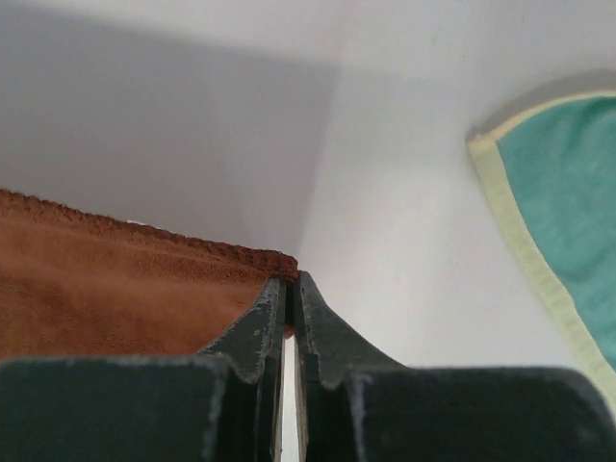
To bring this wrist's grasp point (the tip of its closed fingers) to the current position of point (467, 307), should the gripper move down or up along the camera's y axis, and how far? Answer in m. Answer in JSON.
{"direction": "down", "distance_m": 0.034}

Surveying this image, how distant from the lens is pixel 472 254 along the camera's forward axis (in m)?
0.27

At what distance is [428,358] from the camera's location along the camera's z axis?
0.28 m

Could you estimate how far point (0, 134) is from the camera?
0.771 ft

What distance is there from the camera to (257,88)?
0.808ft

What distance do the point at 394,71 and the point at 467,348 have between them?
186 mm

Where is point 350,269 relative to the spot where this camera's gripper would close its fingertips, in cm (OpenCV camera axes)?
(3.3, 0.8, 11.7)

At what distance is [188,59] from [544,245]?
0.824 feet

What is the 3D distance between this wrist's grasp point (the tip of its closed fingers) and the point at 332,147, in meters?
0.13

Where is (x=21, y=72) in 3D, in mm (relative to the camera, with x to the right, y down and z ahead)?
(-165, -91, 232)

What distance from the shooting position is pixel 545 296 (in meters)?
0.28

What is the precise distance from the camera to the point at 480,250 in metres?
0.27

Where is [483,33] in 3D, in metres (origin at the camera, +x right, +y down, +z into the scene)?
(0.107, -0.121, 0.255)

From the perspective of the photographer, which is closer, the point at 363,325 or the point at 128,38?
the point at 128,38

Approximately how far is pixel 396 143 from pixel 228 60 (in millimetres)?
113

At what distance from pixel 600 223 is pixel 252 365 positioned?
0.936 feet

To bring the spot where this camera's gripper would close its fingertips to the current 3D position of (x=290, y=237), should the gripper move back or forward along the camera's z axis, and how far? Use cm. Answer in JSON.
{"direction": "forward", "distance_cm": 11.0}

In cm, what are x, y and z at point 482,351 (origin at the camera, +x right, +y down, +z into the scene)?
(11.7, 8.1, 28.2)

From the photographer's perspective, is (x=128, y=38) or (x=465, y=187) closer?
(x=128, y=38)

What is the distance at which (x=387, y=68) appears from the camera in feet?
0.83

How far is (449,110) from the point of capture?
259 mm

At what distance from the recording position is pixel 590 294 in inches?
10.95

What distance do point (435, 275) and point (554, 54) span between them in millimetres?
157

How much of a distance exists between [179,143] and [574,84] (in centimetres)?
24.8

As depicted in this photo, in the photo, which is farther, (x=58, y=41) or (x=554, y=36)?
(x=554, y=36)
